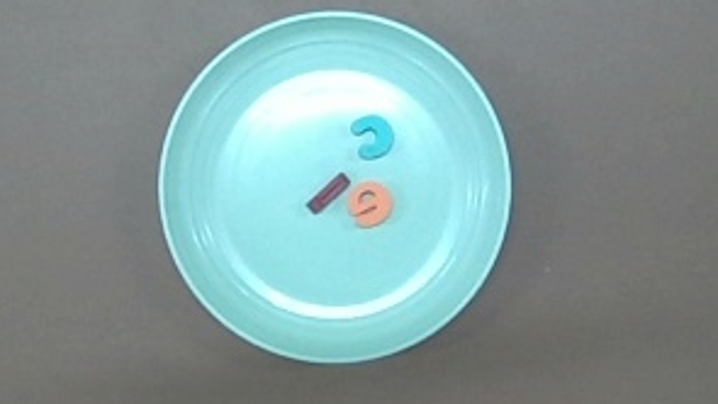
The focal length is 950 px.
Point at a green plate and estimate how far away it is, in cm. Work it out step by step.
Location: (264, 247)
Endpoints: (156, 188), (512, 188)
Span in pixels = 512 − 156 = 356 px
Real span ≈ 20.0 cm
Depth = focal length × real span ÷ span in pixels = 950 × 20.0 ÷ 356 = 53.4 cm
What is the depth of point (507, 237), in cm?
55.6
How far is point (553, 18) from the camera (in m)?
0.54
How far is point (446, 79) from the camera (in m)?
0.53
